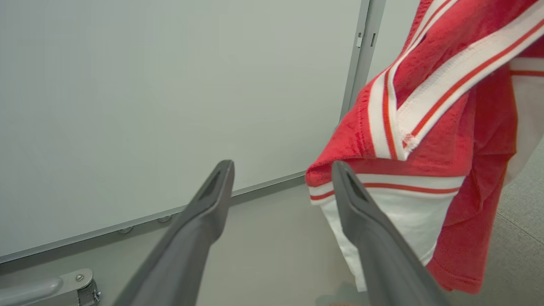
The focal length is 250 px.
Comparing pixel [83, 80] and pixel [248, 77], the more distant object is pixel [248, 77].
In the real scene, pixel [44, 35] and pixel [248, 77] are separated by 14.9 inches, point to point.
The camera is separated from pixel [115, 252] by 25.7 inches.
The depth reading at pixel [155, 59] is 19.7 inches.
